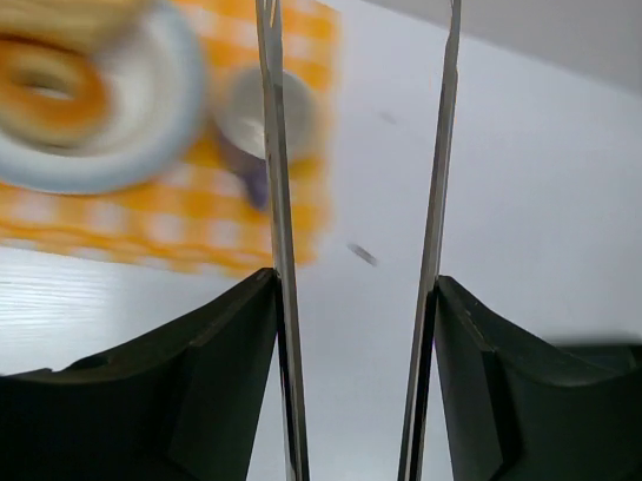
1. Am I, at my fingertips, closer than 0.1m to the white plate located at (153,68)? Return a boolean.
False
